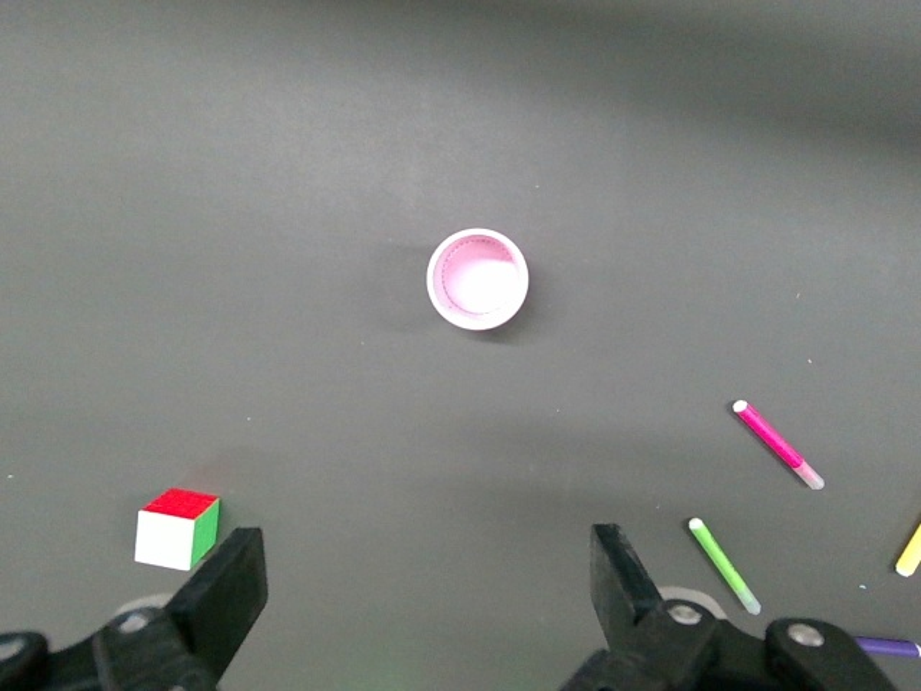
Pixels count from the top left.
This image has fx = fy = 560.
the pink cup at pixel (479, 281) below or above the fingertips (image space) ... Above.
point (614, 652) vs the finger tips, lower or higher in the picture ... Lower.
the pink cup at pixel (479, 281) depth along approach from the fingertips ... 0.422 m.
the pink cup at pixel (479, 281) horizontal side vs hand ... Right.
